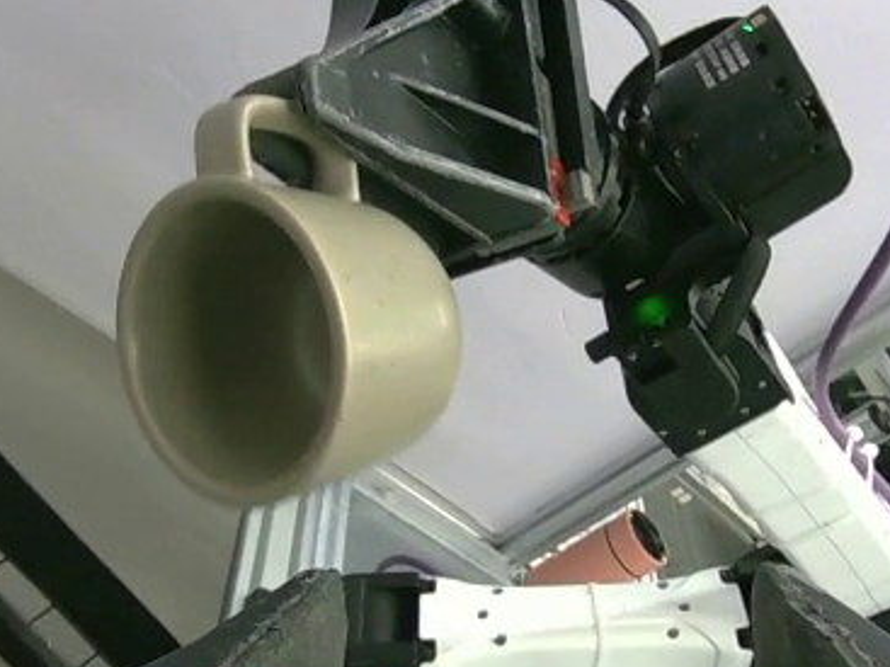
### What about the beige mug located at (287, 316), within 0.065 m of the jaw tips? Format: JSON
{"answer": false}

